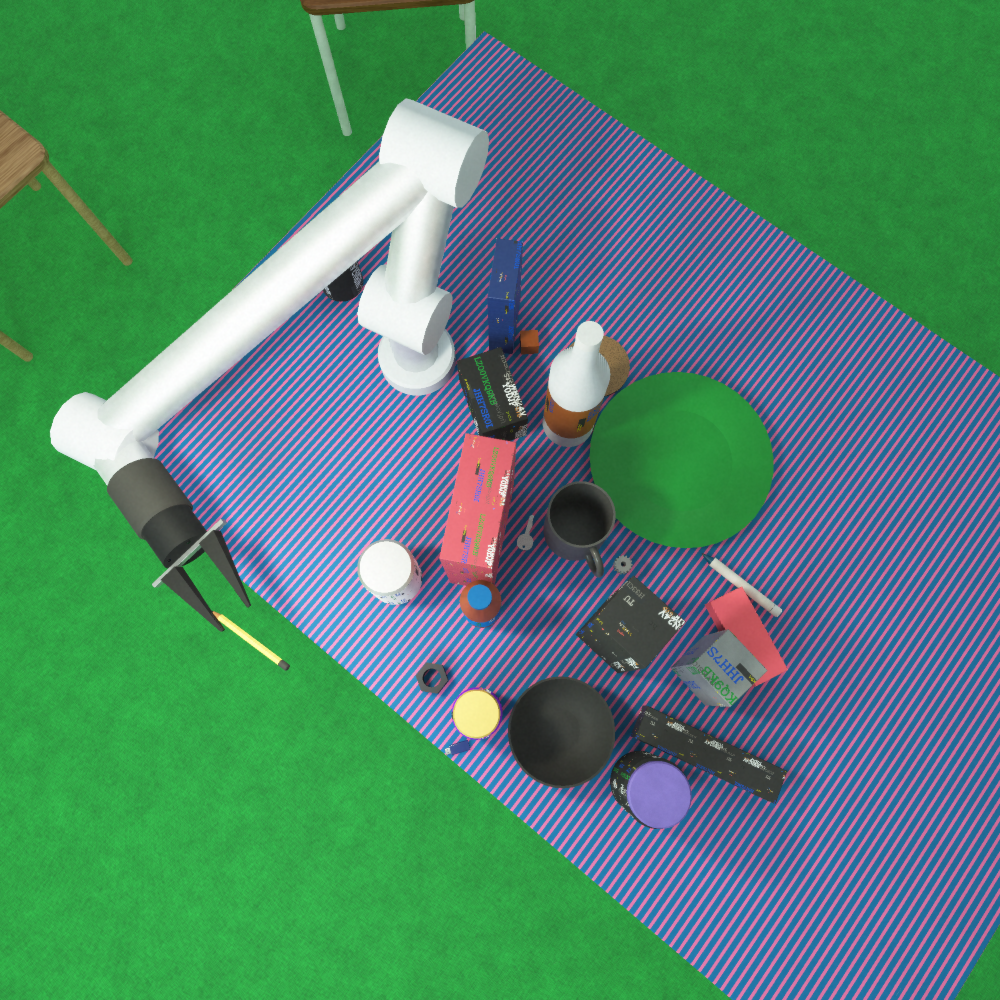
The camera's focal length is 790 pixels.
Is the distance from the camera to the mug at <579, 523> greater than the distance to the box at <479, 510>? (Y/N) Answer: Y
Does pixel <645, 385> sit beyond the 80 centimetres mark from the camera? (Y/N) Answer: Y
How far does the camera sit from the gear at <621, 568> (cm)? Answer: 111.3 centimetres
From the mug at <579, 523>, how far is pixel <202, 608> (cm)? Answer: 51.7 centimetres
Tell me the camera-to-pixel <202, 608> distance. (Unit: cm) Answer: 97.3 centimetres
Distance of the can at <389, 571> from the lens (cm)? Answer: 101.8 centimetres
